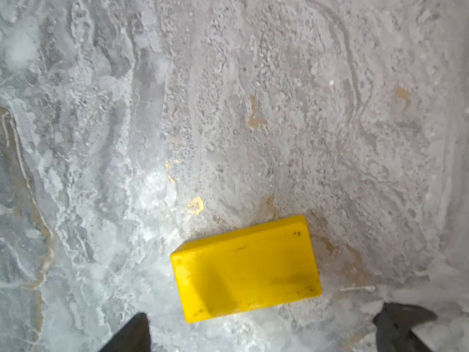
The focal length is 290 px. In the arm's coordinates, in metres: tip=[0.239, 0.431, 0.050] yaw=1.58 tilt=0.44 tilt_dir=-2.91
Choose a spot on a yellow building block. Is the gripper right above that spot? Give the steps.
Yellow building block: pixel (247, 266)
Where the gripper would land: (273, 298)
Gap right in the picture: about -0.010 m
Gap up in the picture: about 0.012 m
Picture right, in the arm's axes = (cos(yaw), sin(yaw)) = (cos(1.58), sin(1.58)) = (-0.009, 1.000)
Picture up, in the arm's axes = (-sin(yaw), cos(yaw)) = (-1.000, -0.009)
Move = gap right * picture right + gap up * picture up = -0.010 * (-0.009, 1.000) + 0.012 * (-1.000, -0.009) = (-0.012, -0.010) m
Target = tip + move = (0.239, 0.431) + (-0.012, -0.010) = (0.227, 0.421) m
Length of the move = sqrt((-0.012)^2 + (-0.010)^2) = 0.016 m
Lined up (within 0.02 m)? 0.016 < 0.02, so yes
